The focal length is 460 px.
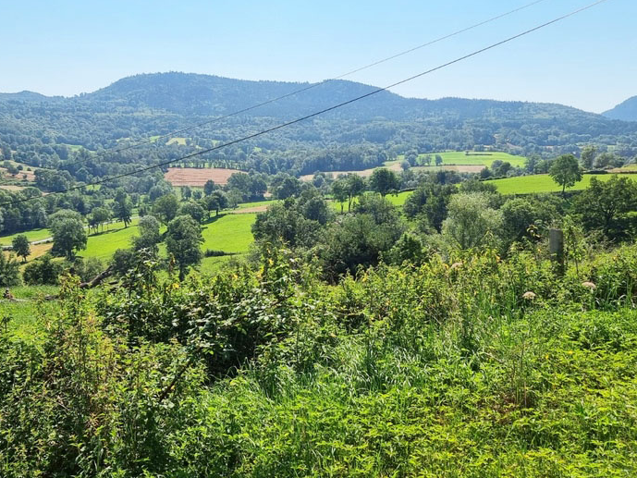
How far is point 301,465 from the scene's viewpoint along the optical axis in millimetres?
3716

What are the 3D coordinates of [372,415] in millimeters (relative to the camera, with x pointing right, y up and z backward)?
(486, -1647, -4375)

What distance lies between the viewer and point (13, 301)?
61.3 feet

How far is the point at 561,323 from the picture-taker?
20.7 feet

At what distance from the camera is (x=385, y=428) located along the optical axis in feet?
13.1

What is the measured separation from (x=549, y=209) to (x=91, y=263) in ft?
199

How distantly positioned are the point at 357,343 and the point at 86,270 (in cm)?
5680

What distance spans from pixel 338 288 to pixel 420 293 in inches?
66.9

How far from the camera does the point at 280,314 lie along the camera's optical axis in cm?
653

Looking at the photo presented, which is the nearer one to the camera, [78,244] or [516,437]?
[516,437]

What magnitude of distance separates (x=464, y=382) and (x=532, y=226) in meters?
5.71

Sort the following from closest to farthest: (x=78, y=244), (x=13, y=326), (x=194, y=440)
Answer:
1. (x=194, y=440)
2. (x=13, y=326)
3. (x=78, y=244)

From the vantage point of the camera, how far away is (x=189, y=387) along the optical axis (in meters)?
4.35

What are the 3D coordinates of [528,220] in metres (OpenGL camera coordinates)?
(27.25, 2.42, -62.91)

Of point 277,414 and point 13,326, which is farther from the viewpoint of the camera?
point 13,326

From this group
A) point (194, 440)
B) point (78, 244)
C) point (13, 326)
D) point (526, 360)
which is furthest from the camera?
point (78, 244)

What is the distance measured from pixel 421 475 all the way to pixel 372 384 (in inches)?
71.7

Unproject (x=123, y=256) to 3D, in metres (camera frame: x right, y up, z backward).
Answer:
(-23.54, -2.14, -53.85)

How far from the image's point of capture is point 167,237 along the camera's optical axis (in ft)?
239

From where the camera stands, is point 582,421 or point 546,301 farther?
point 546,301

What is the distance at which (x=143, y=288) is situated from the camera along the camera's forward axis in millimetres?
6977

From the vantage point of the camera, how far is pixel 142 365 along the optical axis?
433 cm

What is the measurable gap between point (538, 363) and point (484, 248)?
163 inches
